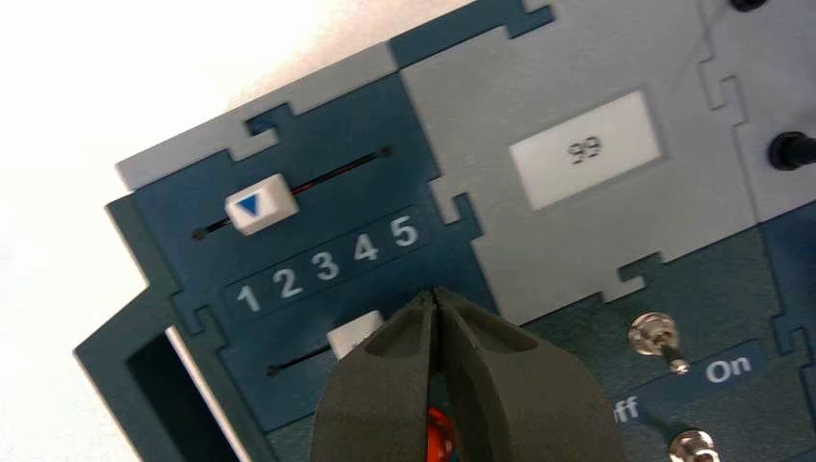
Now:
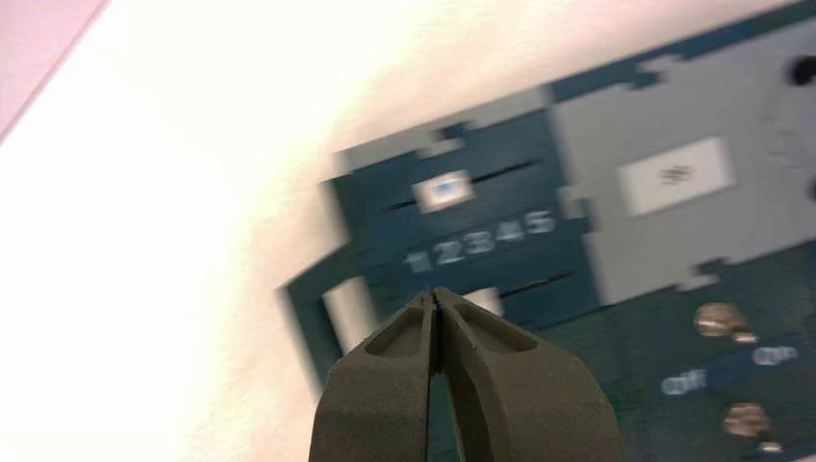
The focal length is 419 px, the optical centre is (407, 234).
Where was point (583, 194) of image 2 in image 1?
[460, 188]
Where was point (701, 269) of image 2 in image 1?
[631, 271]
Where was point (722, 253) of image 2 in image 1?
[656, 248]
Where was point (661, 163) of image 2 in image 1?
[564, 135]
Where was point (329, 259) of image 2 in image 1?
[130, 307]
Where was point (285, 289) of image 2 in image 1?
[77, 351]
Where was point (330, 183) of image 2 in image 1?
[107, 209]
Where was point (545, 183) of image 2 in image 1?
[404, 178]
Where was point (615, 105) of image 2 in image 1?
[492, 60]
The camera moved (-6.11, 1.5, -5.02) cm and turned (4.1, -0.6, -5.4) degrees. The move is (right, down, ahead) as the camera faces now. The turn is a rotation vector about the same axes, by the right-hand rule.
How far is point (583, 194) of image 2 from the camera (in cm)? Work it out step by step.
Match in image 1: (460, 188)
Lens distortion: small
Without the rotation = (460, 188) rotated by (-4.1, 0.6, 5.4) degrees = (467, 223)
Disparity in x = 467 - 583 = -116 px
Pixels from centre = 467 - 407 = 60 px
Depth = (focal length * move right - pixels from centre * move ahead) / disparity = (419 * (-6.11) - 60 * (-5.02)) / (-116) = (-2560.09 - (-301.2)) / (-116) = -2258.89 / (-116) = 19.5 cm
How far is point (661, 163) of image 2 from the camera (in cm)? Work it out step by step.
Match in image 1: (564, 135)
Lens distortion: small
Without the rotation = (564, 135) rotated by (-4.1, 0.6, 5.4) degrees = (574, 181)
Disparity in x = 574 - 661 = -87 px
Pixels from centre = 574 - 407 = 167 px
Depth = (focal length * move right - pixels from centre * move ahead) / disparity = (419 * (-6.11) - 167 * (-5.02)) / (-87) = (-2560.09 - (-838.34)) / (-87) = -1721.75 / (-87) = 19.8 cm
